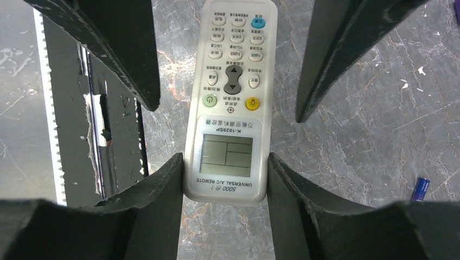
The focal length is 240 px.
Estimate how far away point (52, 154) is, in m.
0.315
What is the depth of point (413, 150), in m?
0.283
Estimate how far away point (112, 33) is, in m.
0.095
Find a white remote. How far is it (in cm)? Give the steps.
Location: (227, 144)
Edge pixels: (192, 97), (272, 104)
Apparent span = sqrt((272 - 192)**2 + (104 - 97)**2) = 80 px
Real span ~ 4.7 cm
Distance from the camera = focal length * real span / apparent span = 240 * 4.7 / 80 = 14.1 cm
